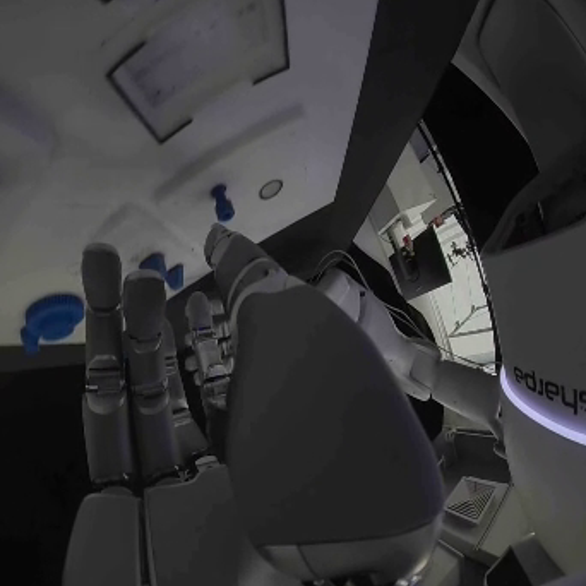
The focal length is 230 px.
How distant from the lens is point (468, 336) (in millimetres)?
3235

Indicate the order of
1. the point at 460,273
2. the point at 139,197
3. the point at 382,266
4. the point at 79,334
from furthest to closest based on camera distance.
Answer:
the point at 460,273
the point at 382,266
the point at 79,334
the point at 139,197

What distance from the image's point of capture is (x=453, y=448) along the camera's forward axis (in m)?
3.17

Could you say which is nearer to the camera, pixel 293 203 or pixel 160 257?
pixel 160 257

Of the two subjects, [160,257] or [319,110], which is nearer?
[319,110]

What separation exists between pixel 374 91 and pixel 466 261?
3.98 m

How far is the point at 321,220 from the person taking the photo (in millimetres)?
346

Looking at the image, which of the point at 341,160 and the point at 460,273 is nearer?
the point at 341,160

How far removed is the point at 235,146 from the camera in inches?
5.31

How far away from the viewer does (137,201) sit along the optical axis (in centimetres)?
12.7

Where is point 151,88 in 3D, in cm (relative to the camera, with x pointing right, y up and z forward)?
(-5.0, 6.4, 6.4)

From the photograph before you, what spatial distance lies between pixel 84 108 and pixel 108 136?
0.02 meters

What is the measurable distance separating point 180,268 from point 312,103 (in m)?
0.17

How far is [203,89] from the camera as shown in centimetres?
8.0

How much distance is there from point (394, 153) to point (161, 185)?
268 millimetres

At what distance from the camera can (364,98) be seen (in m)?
0.16

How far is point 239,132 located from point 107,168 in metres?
0.08

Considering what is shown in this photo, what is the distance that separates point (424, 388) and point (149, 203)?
0.59 meters

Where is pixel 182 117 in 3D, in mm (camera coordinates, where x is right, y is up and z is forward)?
(-46, 64, 84)

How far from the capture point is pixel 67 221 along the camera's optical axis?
3.78 inches

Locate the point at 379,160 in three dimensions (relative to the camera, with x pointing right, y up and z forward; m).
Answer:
(0.109, 0.132, 0.263)

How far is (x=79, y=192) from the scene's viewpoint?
0.09 metres

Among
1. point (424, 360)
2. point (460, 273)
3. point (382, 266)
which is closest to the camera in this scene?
point (424, 360)
